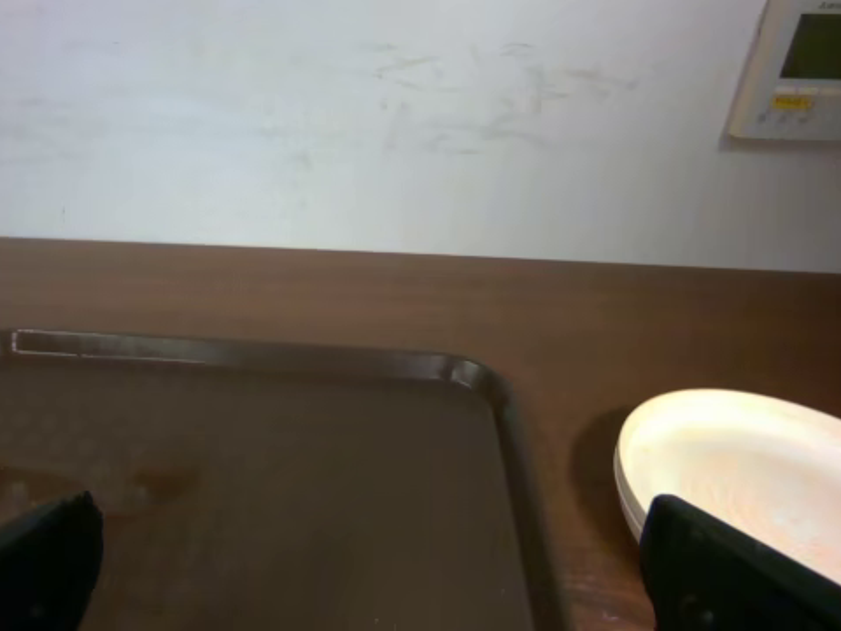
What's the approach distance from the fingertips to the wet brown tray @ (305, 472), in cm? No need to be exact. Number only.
19

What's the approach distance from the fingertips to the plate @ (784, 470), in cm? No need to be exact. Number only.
20

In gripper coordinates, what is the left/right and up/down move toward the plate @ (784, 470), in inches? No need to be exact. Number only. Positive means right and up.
(10, -6)

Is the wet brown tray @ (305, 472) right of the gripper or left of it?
left

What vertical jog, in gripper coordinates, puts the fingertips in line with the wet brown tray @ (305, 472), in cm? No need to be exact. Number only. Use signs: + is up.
-15

